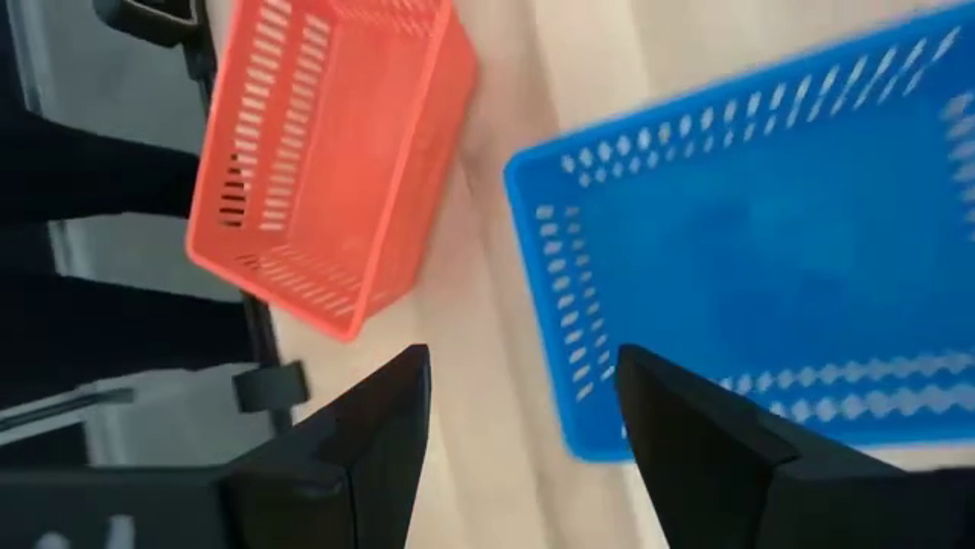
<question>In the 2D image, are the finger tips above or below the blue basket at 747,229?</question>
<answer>Below.</answer>
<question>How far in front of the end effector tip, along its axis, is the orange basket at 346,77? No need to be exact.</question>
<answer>20 cm.</answer>
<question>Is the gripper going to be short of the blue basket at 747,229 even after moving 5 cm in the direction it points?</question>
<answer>Yep.</answer>
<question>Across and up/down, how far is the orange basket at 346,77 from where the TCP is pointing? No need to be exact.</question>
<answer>Left: 9 cm / up: 6 cm.</answer>
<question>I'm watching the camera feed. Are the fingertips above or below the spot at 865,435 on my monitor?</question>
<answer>Above.</answer>
